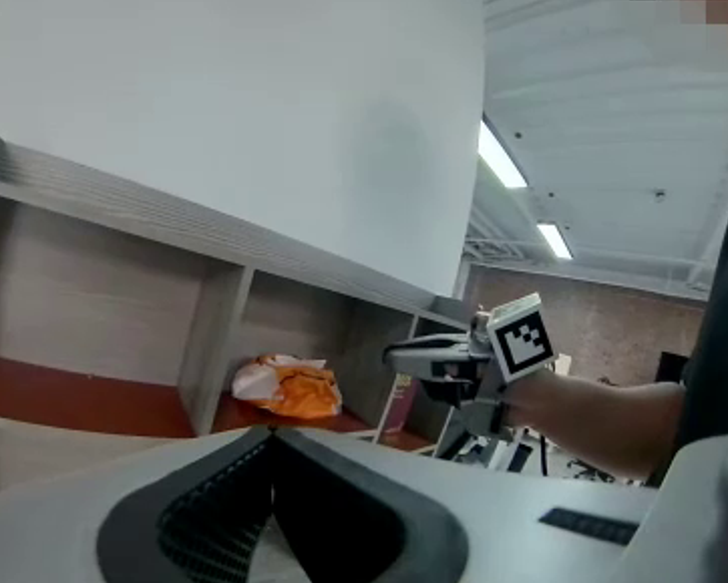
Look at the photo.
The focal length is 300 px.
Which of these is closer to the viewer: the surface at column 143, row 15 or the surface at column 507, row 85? the surface at column 143, row 15
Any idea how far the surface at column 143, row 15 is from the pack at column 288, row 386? 58 cm
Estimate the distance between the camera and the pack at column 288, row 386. 44 cm
